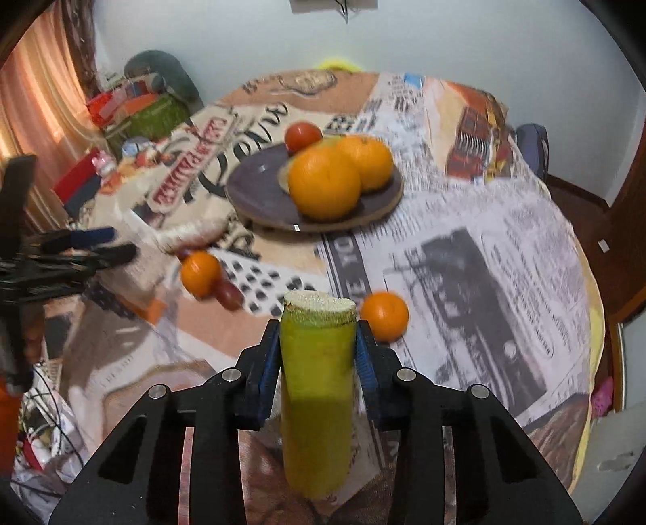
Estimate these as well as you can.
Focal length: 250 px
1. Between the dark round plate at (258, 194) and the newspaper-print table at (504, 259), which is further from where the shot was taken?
The dark round plate.
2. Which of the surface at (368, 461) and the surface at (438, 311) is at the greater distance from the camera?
The surface at (438, 311).
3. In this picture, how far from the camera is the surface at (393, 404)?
About 6.4cm.
